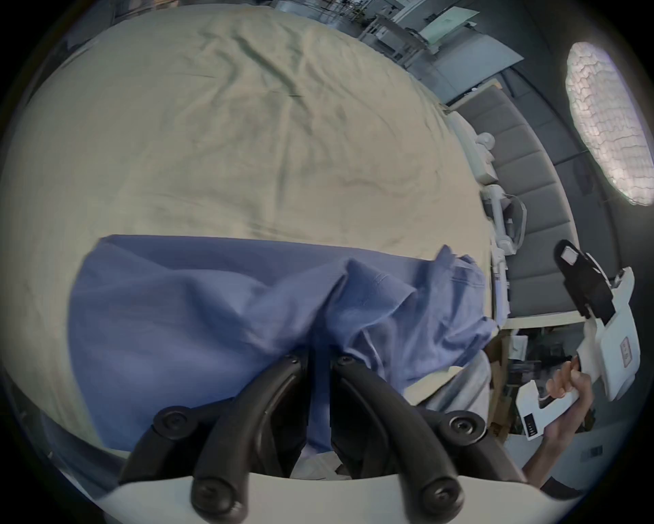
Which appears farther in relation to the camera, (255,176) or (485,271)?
(485,271)

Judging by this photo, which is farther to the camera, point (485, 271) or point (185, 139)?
point (485, 271)

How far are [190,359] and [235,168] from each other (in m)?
0.139

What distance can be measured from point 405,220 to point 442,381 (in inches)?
9.60

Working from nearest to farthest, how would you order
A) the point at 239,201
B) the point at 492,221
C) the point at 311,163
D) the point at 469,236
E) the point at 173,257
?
the point at 173,257 < the point at 239,201 < the point at 311,163 < the point at 469,236 < the point at 492,221

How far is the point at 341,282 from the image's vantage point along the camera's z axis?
12.0cm

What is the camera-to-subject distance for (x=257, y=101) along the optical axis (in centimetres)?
15.0

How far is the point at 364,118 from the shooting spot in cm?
23.3

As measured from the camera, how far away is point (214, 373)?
87 mm

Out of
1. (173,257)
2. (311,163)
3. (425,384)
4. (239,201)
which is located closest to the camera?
(173,257)

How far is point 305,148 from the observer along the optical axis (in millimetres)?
168

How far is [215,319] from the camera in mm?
92

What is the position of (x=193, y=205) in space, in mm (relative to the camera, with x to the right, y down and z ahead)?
(-94, -41, 112)

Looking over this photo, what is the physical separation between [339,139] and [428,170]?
0.207 metres

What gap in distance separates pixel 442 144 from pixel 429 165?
19.8 cm

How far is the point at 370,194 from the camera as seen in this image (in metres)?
0.200

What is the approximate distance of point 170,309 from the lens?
0.275 feet

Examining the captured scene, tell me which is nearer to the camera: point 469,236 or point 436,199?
point 436,199

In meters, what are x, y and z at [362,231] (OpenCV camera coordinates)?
(0.034, -0.030, 0.184)

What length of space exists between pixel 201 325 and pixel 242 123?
0.172 metres

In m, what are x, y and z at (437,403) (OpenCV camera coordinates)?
(0.212, 0.271, 0.269)

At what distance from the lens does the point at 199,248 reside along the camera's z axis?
106mm

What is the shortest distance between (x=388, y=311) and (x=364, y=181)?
15.0 centimetres
